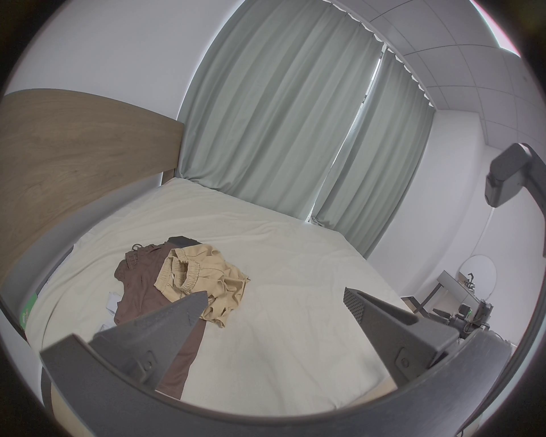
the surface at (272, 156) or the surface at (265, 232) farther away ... the surface at (272, 156)
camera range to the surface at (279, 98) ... 41.7 inches
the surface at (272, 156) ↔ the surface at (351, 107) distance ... 38.9 inches
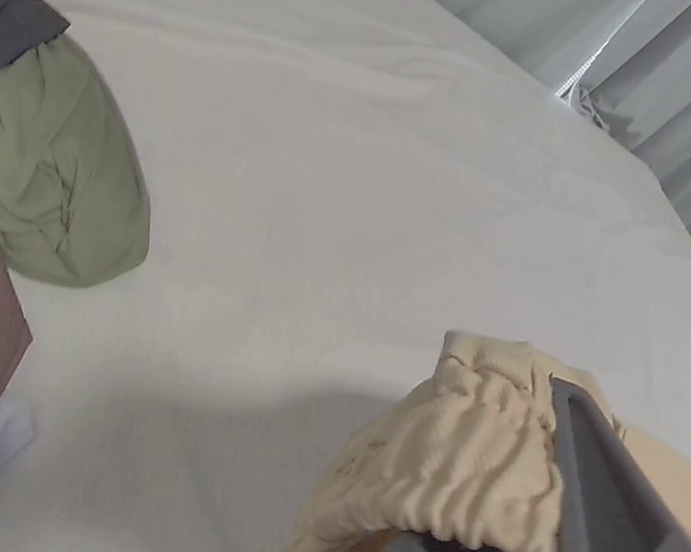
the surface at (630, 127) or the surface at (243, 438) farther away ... the surface at (630, 127)
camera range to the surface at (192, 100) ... 13.9 inches
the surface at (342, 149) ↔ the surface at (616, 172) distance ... 36.3 inches
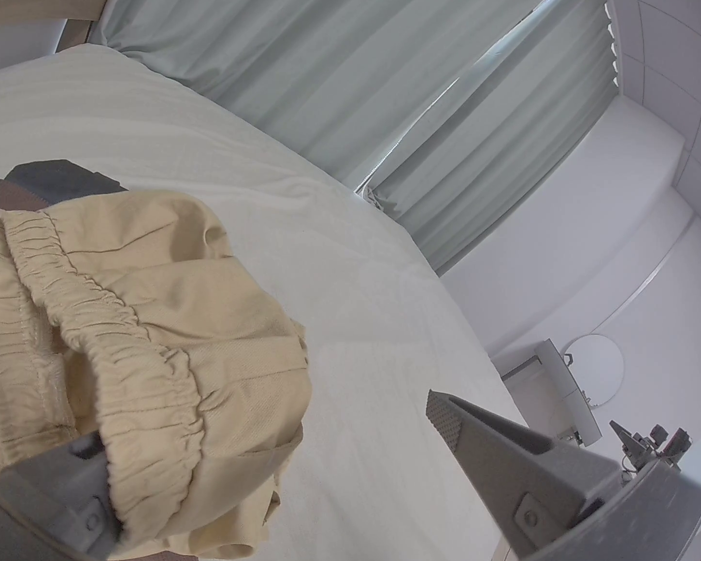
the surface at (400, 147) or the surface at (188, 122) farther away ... the surface at (400, 147)
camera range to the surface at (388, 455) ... 11.7 inches
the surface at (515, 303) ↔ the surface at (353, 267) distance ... 82.7 inches
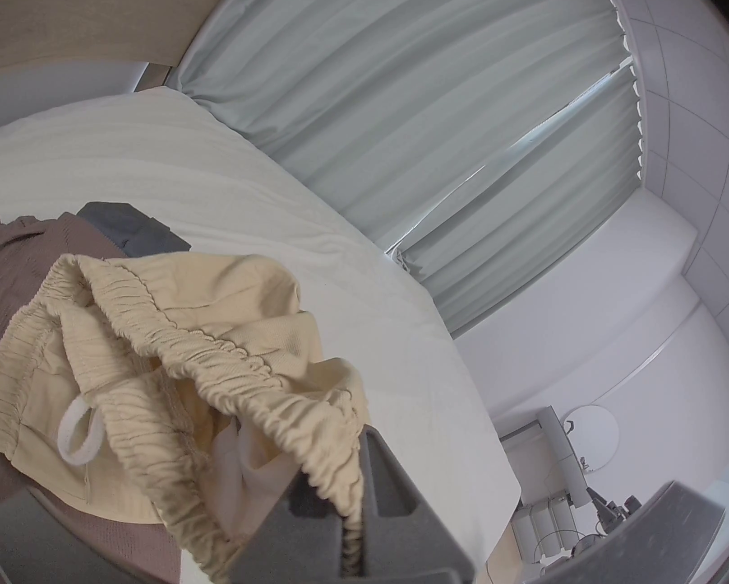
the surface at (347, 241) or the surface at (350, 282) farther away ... the surface at (347, 241)
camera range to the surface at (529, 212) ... 57.3 inches
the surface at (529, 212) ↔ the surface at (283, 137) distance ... 64.5 inches
